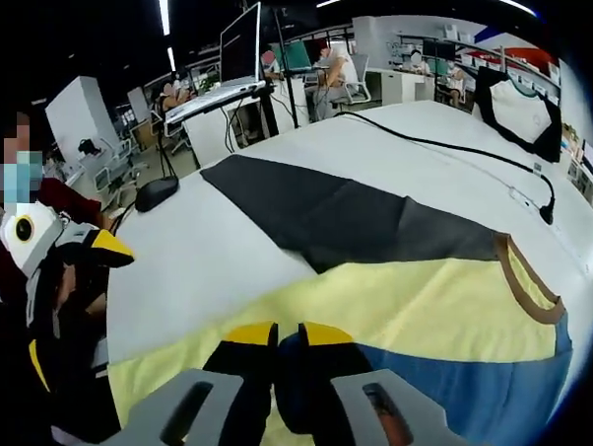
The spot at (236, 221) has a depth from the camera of 23.8 centimetres.
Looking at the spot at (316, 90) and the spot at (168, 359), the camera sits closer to the spot at (168, 359).
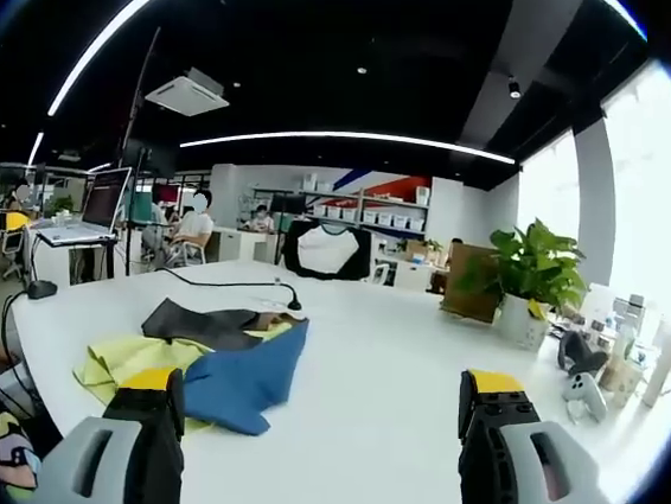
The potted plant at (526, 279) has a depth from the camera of 52.1 centimetres.
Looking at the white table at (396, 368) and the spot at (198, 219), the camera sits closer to the white table at (396, 368).
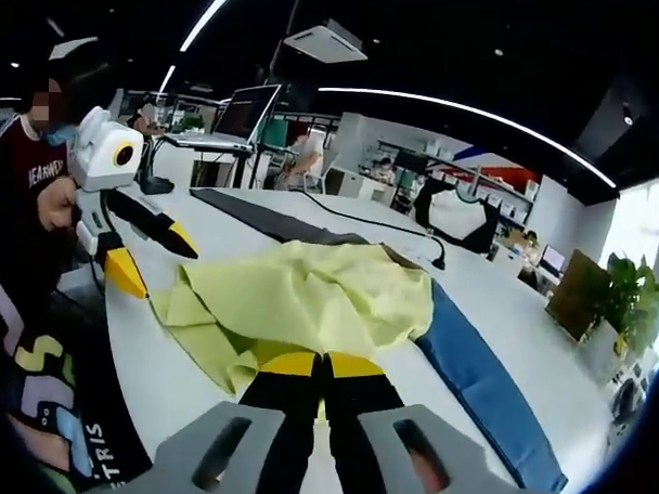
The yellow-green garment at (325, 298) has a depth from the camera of 21.7 centimetres.
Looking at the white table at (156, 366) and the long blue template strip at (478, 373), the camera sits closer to the white table.
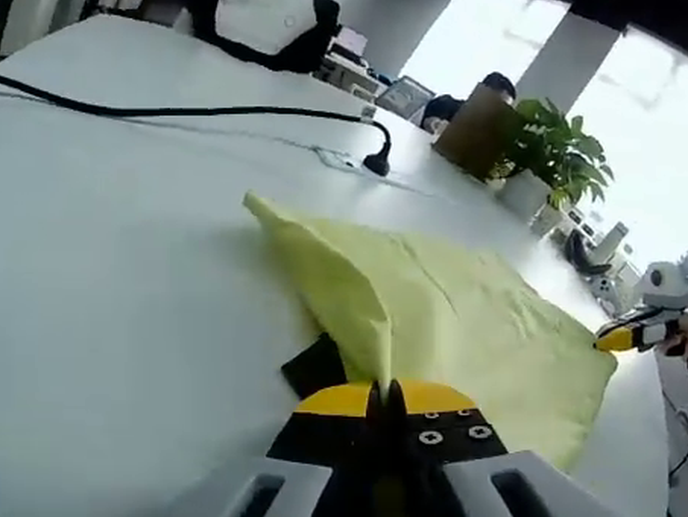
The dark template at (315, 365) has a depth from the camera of 13.9 centimetres.
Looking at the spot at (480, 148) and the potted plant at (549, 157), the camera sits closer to the potted plant at (549, 157).
